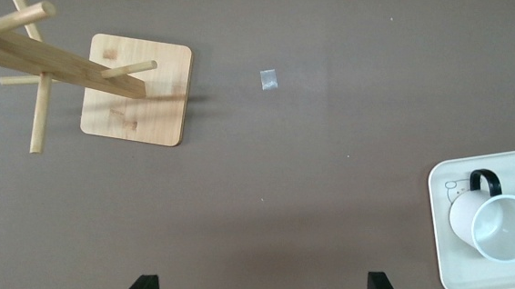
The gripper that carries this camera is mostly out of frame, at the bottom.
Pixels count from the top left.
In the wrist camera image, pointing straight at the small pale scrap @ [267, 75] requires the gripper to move up.
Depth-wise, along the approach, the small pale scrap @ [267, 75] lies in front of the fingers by 412 mm.
